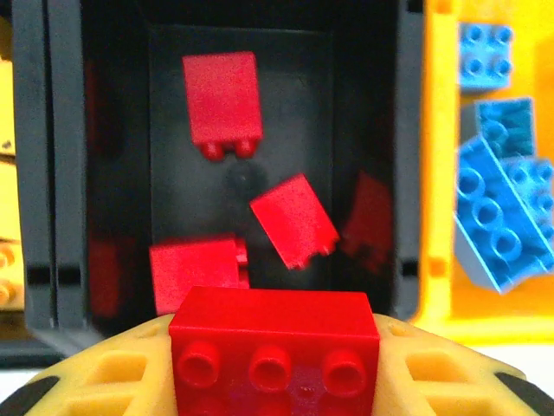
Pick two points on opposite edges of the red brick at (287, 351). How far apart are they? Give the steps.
Real span ≈ 4.4 cm
Endpoints: (171, 351), (378, 351)
Span in the image = 378 - 171 = 207 px
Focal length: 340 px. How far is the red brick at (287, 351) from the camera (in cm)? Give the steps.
Depth = focal length · real span / span in the image = 340 · 4.4 / 207 = 7.2 cm
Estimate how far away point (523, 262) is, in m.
0.153
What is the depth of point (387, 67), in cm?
12.1
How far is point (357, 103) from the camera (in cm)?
14.9
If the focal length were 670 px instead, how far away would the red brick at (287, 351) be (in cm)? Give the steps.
Depth = focal length · real span / span in the image = 670 · 4.4 / 207 = 14.2 cm
